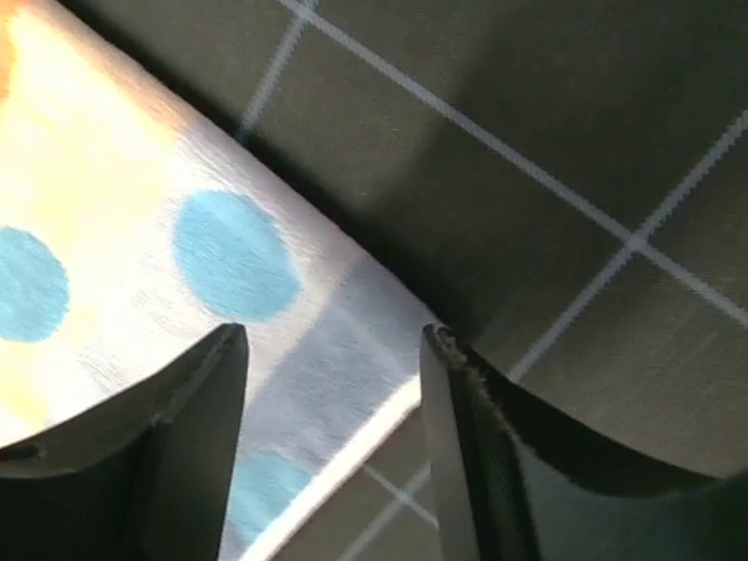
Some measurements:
For the next grasp on the pastel towel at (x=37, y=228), shift left or shift right?
Left

If the hand keeps moving straight where it points, how far until the fingertips are level with the pastel towel?
6.8 centimetres

